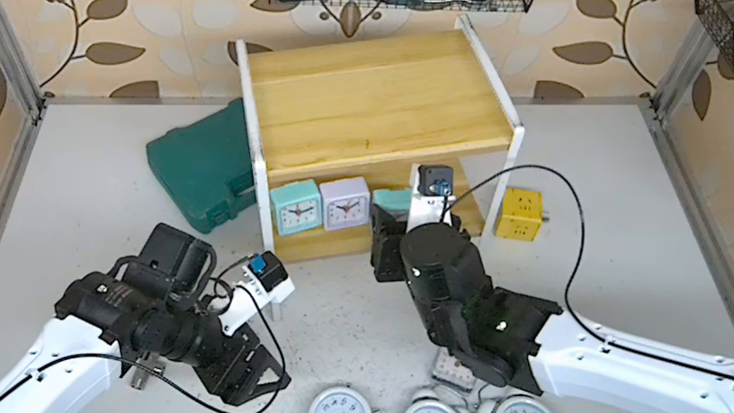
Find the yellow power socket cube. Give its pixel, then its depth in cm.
(522, 216), 100.2 cm
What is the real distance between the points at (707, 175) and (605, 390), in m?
0.812
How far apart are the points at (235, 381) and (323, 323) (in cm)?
28.6
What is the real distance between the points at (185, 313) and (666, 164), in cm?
91.6
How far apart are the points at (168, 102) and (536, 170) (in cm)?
79.5
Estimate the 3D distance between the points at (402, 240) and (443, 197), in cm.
7.3
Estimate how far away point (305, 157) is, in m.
0.719
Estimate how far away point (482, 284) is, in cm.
62.3
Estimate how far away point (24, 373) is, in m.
0.498
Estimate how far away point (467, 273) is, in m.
0.596
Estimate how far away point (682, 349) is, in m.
0.515
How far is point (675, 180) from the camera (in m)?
1.136
